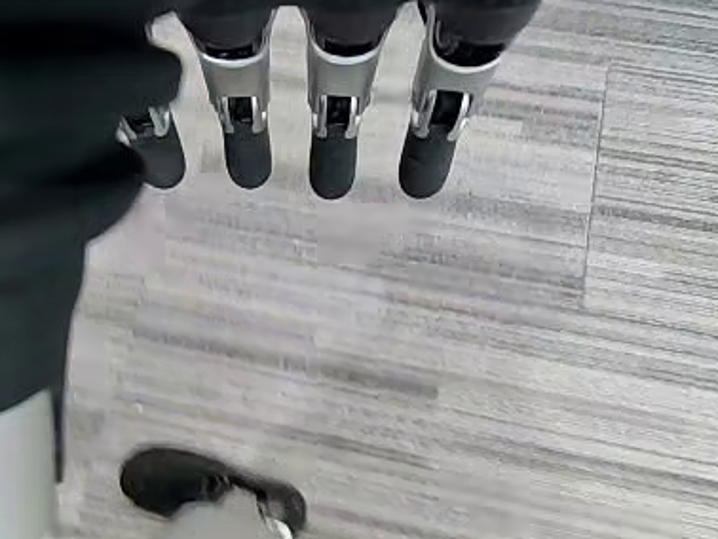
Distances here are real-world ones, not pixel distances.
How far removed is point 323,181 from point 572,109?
555 mm

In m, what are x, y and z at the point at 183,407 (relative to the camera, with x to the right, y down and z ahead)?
(-0.176, 0.138, 0.575)

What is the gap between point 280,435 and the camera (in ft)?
1.863

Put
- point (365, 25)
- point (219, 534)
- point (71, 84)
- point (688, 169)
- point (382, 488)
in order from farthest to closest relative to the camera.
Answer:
point (688, 169), point (382, 488), point (219, 534), point (365, 25), point (71, 84)

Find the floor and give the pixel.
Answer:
(661, 314)

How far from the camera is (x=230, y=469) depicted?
0.553m

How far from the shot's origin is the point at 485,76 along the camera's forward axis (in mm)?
144

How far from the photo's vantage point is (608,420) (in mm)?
576

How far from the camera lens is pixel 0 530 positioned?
6.4cm

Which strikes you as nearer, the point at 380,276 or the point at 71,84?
the point at 71,84

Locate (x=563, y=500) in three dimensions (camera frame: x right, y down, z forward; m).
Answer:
(0.185, 0.211, 0.553)

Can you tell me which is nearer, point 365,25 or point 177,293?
point 365,25

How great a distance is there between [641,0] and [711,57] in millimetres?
96

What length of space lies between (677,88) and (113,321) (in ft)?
2.088

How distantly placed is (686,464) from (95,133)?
628 millimetres

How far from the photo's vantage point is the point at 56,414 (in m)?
0.071

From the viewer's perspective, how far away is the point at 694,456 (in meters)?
0.567

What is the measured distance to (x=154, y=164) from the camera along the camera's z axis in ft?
0.542
